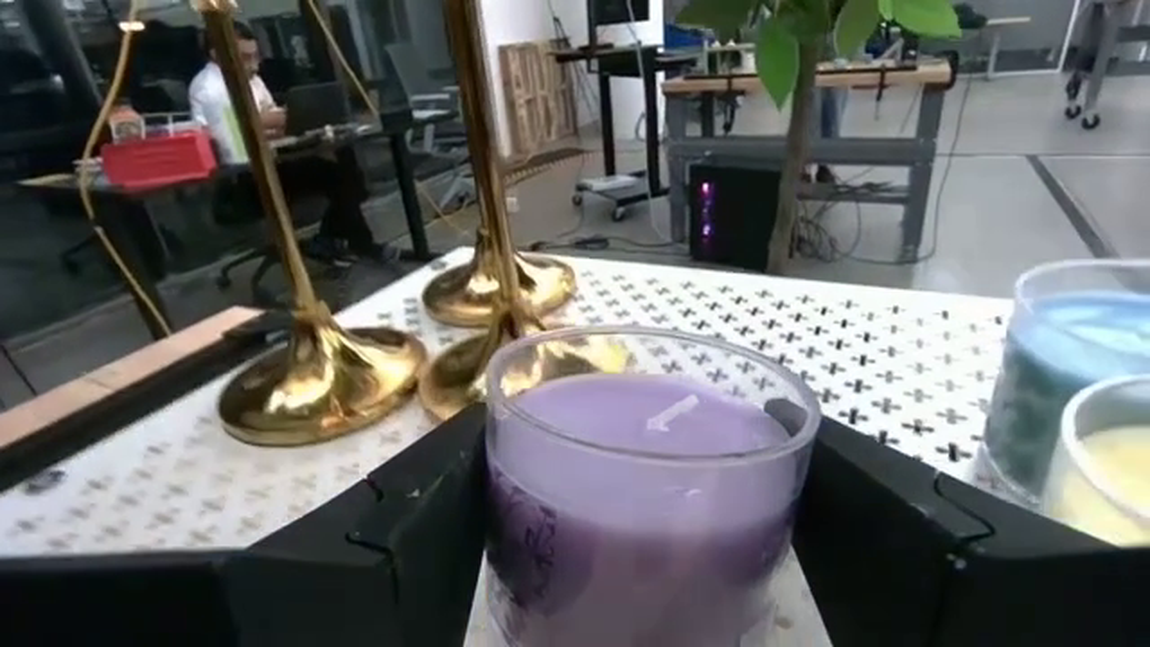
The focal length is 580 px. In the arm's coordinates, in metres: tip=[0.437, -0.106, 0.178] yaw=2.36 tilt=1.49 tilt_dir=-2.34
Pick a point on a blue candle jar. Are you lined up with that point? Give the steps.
Blue candle jar: pixel (1080, 324)
Spot straight below the gripper: (642, 424)
Gap right in the picture ≈ 0.092 m
Gap up in the picture ≈ 0.017 m
Picture right, in the arm's axes = (cos(yaw), sin(yaw)) = (cos(2.36), sin(2.36)) = (-0.710, 0.704)
Picture up, in the arm's axes = (-sin(yaw), cos(yaw)) = (-0.704, -0.710)
Move = gap right × picture right + gap up × picture up = 0.092 × (-0.710, 0.704) + 0.017 × (-0.704, -0.710) = (-0.077, 0.053) m
Goal = tip + move = (0.437, -0.106) + (-0.077, 0.053) = (0.360, -0.053) m
Distance to move = √((-0.077)² + 0.053²) = 0.093 m
Lined up (within 0.02 m)? 0.093 ≥ 0.02, so no
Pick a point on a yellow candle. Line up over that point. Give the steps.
Yellow candle: pixel (1116, 448)
Spot straight below the gripper: (642, 424)
Gap right in the picture ≈ 0.071 m
Gap up in the picture ≈ -0.018 m
Picture right, in the arm's axes = (cos(yaw), sin(yaw)) = (cos(2.36), sin(2.36)) = (-0.710, 0.704)
Picture up, in the arm's axes = (-sin(yaw), cos(yaw)) = (-0.704, -0.710)
Move = gap right × picture right + gap up × picture up = 0.071 × (-0.710, 0.704) + (-0.018) × (-0.704, -0.710) = (-0.038, 0.063) m
Goal = tip + move = (0.437, -0.106) + (-0.038, 0.063) = (0.399, -0.043) m
Distance to move = √((-0.038)² + 0.063²) = 0.074 m
Already lined up (within 0.02 m)? 0.074 ≥ 0.02, so no
